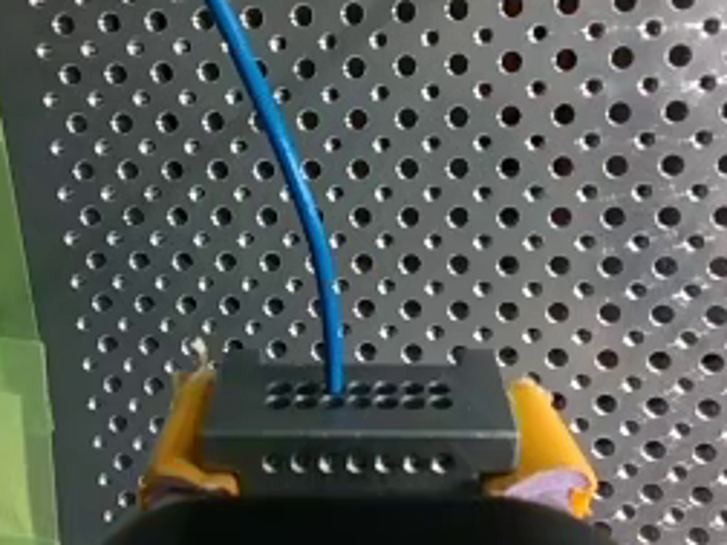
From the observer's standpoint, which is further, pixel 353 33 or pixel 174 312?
pixel 174 312

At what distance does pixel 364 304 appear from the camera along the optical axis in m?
0.375

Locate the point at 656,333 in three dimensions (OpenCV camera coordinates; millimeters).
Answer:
(118, 25, 354)

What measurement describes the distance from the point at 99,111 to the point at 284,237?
9.4 centimetres

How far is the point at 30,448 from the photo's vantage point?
0.420m

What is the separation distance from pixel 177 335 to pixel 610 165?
7.83 inches

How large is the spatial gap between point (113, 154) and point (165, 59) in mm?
47

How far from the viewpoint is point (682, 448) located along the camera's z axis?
36.7 centimetres

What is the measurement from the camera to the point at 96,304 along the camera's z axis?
393 mm

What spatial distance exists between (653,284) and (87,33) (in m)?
0.250

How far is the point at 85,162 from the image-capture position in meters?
0.374

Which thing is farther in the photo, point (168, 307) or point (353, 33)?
point (168, 307)

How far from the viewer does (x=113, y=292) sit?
388 mm

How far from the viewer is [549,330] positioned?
36.0cm

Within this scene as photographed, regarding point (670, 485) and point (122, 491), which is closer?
point (670, 485)

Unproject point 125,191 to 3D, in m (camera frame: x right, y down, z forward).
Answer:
(-0.102, -0.035, 0.372)

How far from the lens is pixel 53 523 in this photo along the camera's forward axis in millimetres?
431
